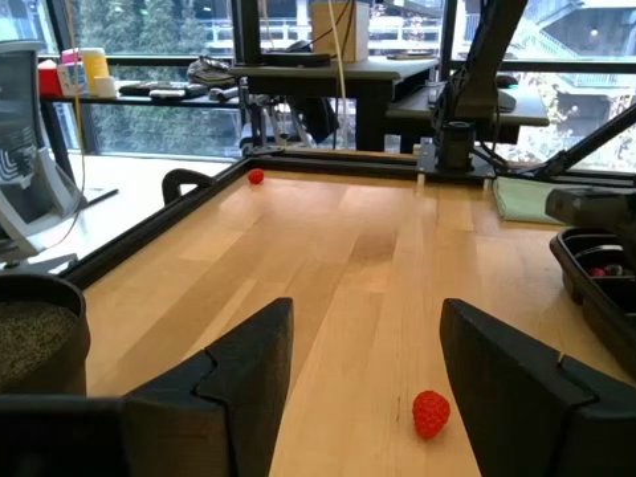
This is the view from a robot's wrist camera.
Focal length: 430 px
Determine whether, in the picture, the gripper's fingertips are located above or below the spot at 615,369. above
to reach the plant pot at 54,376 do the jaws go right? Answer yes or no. no
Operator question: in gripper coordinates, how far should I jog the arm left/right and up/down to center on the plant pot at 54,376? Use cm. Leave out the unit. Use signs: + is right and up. -15.3, -8.5
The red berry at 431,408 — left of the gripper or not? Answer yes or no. no
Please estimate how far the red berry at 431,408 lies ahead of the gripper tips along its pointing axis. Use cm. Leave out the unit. 13.2
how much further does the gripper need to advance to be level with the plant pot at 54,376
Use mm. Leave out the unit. 86
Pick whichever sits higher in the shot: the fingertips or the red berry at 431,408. the fingertips
